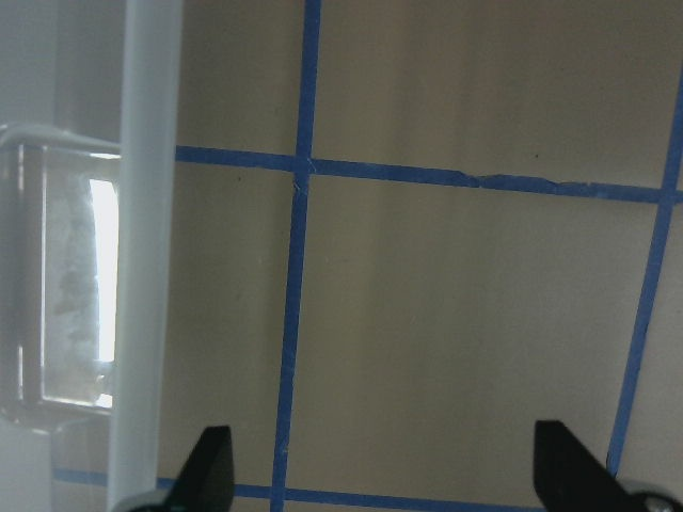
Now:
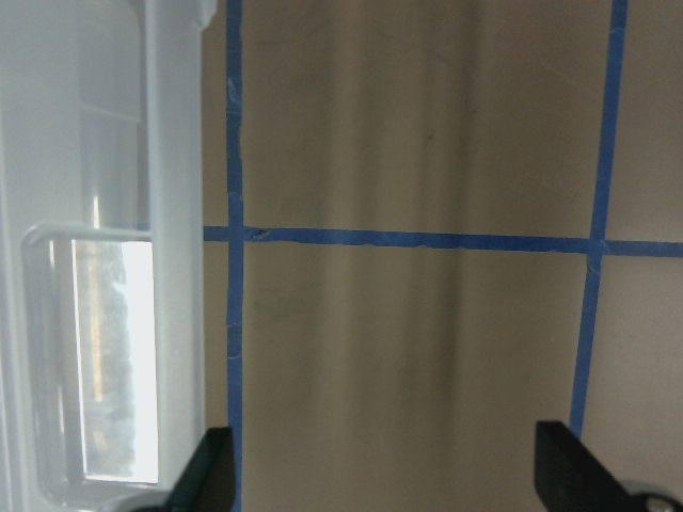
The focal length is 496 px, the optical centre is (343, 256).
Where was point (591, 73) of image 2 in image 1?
out of view
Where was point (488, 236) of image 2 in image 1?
[192, 149]
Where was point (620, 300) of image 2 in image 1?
[331, 222]
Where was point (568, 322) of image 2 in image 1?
[278, 243]
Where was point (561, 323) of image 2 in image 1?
[272, 244]
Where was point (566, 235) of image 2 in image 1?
[272, 151]
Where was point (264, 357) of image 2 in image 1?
out of view
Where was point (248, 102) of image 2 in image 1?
out of view
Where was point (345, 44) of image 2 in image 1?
out of view
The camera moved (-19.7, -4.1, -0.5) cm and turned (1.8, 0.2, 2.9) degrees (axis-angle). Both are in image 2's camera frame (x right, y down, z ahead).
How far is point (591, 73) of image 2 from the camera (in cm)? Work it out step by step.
Match in image 1: out of view, so can't triangulate
Depth by eye ≈ 31.1 cm
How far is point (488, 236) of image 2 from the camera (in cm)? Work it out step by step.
Match in image 1: (192, 149)
Lens distortion: small
Corrected for the turn = (192, 149) rotated by (-1.8, -0.2, -2.9) degrees = (186, 173)
Disparity in x = 186 - 488 = -302 px
Pixels from centre = 186 - 343 = -157 px
Depth = (focal length * move right - pixels from centre * move ahead) / disparity = (496 * (-19.7) - (-157) * (-0.5)) / (-302) = (-9771.2 - 78.5) / (-302) = -9849.7 / (-302) = 32.6 cm
